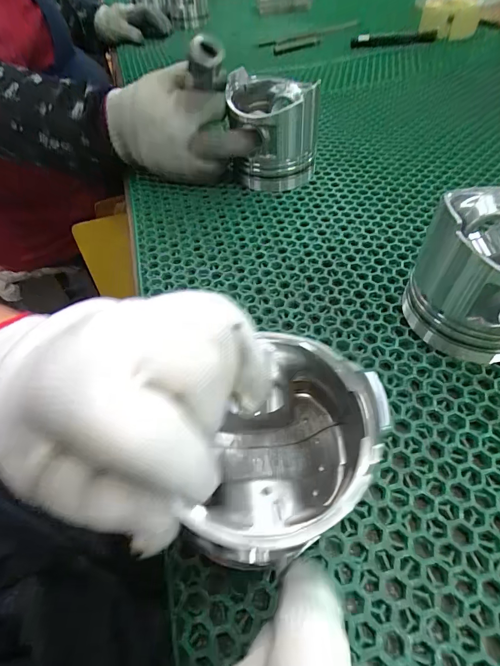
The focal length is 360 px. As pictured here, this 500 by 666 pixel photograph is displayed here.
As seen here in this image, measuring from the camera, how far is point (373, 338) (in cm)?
25.2

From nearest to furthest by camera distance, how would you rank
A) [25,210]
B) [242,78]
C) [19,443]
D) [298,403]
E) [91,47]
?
1. [19,443]
2. [298,403]
3. [242,78]
4. [25,210]
5. [91,47]

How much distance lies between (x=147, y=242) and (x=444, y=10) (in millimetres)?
726

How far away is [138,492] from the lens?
4.26 inches

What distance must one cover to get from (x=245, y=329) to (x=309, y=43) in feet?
2.290

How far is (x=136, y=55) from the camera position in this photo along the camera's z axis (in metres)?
0.692

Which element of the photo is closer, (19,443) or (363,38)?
(19,443)

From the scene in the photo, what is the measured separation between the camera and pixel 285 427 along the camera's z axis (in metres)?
0.192

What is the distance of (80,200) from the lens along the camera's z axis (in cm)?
63.2

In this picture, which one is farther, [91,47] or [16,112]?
[91,47]

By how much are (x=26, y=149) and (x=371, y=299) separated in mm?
391

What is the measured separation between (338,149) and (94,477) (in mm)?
423

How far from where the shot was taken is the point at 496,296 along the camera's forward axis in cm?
19.5

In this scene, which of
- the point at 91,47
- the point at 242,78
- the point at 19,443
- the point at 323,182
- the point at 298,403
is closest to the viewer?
the point at 19,443

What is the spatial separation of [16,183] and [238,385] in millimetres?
599

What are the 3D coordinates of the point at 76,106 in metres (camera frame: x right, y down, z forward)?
(-0.167, -0.218, 0.345)

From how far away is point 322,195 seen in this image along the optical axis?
14.11 inches

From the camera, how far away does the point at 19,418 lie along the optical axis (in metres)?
0.119

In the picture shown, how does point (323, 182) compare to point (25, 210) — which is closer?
point (323, 182)

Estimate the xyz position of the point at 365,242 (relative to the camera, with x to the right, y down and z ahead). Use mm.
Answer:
(102, -80, 314)

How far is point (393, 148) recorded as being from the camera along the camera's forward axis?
1.330ft

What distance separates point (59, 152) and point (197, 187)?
0.490ft

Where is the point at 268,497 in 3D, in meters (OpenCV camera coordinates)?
(0.007, 0.060, 0.129)
